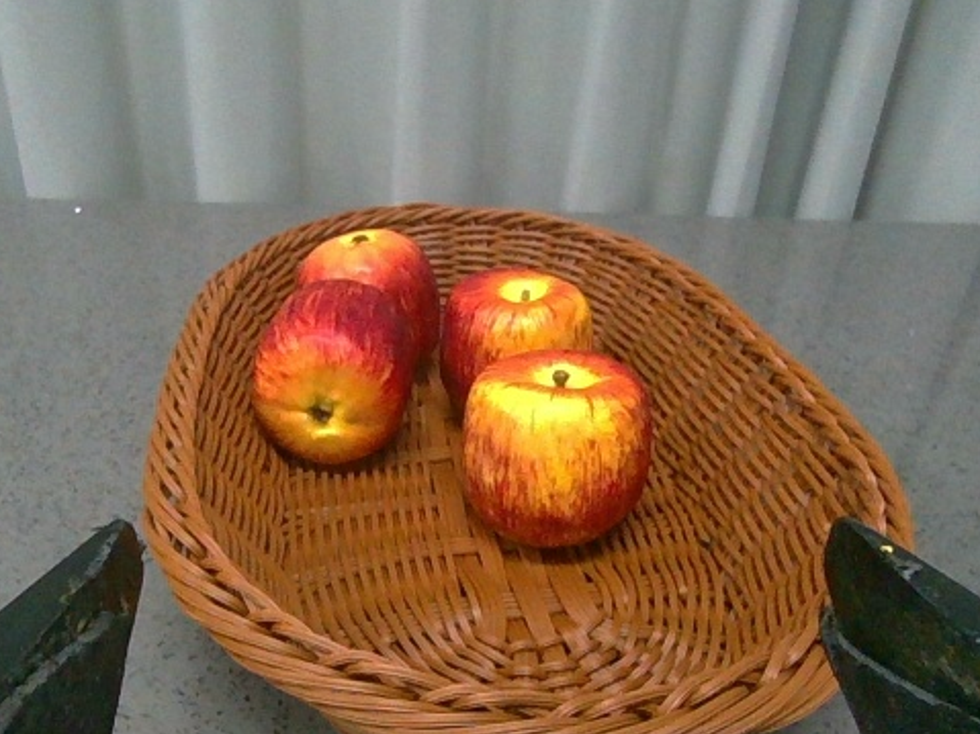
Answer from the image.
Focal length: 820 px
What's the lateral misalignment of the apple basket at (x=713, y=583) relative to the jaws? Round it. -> It comes to 10 cm right.
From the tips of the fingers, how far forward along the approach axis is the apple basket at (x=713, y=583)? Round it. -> 13 cm.
